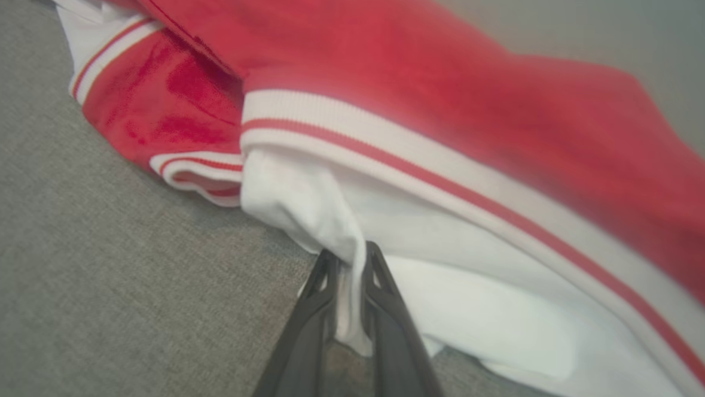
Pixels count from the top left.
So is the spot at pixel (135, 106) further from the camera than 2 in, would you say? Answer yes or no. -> yes
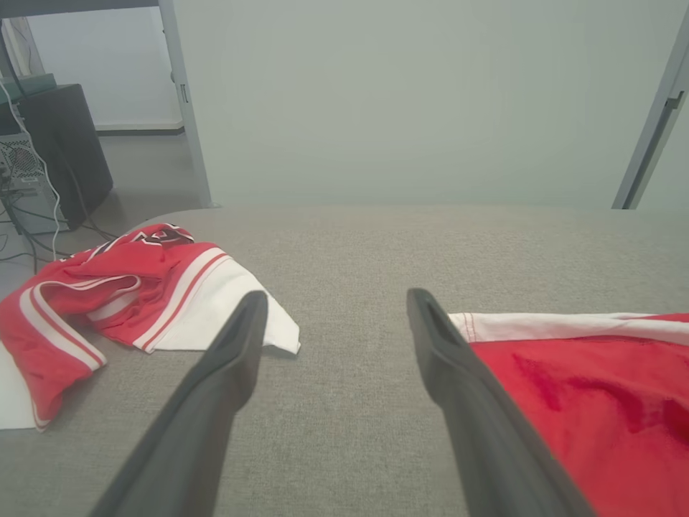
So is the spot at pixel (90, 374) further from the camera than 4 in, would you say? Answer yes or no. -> yes
